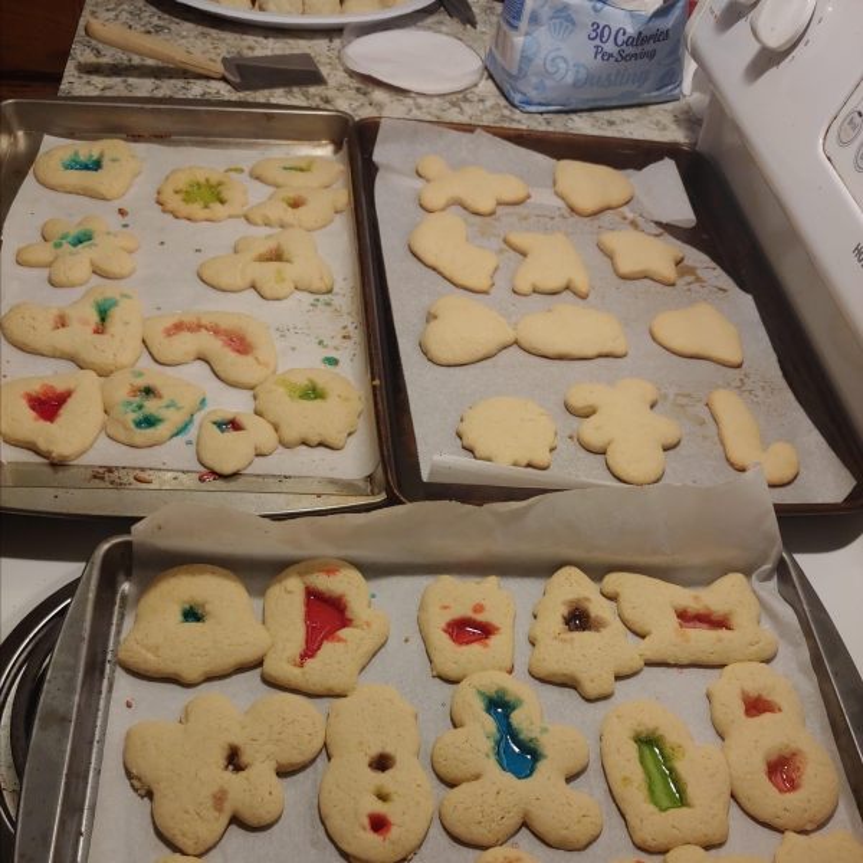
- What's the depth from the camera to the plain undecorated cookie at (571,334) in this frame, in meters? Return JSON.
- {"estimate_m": 0.950}
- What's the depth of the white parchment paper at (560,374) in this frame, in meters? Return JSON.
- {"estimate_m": 0.944}
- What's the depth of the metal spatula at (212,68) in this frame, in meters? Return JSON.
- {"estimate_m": 1.081}
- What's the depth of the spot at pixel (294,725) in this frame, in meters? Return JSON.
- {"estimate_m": 0.745}
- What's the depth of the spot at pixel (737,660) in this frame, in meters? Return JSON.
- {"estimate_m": 0.794}
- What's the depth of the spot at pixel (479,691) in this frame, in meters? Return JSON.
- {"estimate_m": 0.766}
